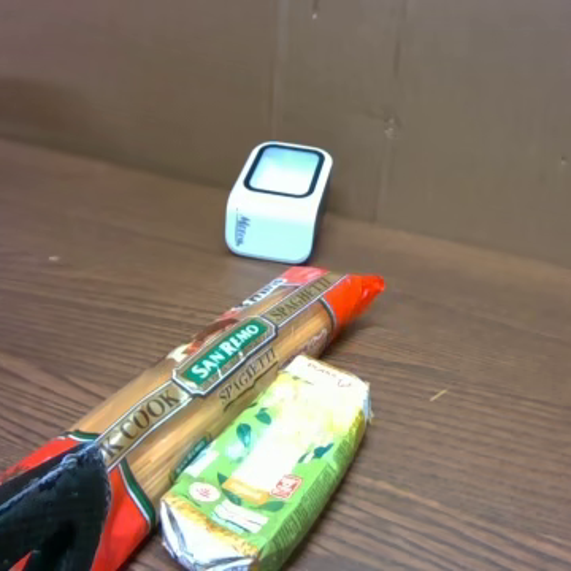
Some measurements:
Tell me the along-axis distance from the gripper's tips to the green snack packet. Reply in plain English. That'd be 0.110 metres.
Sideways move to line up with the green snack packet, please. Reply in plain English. That's 0.052 metres to the left.
